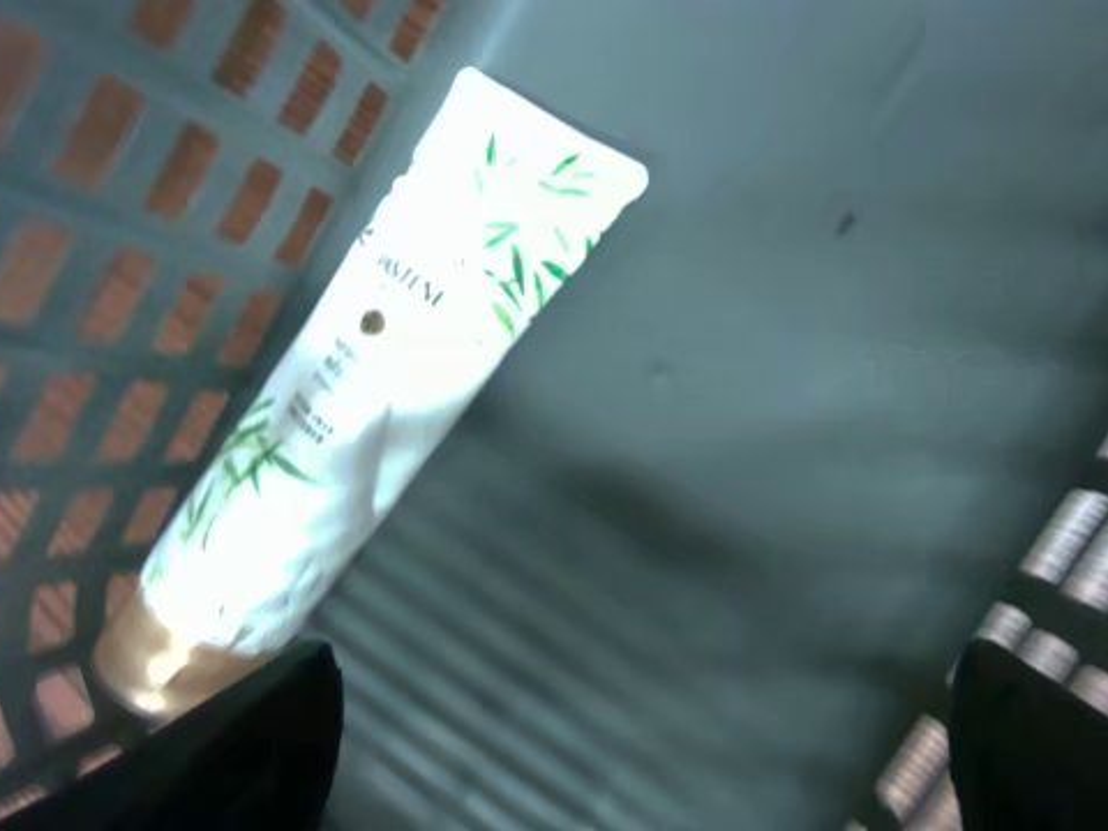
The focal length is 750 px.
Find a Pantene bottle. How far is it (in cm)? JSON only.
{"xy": [504, 204], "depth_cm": 22.0}
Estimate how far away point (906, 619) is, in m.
0.22
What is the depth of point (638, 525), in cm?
24.1
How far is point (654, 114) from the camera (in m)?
0.24
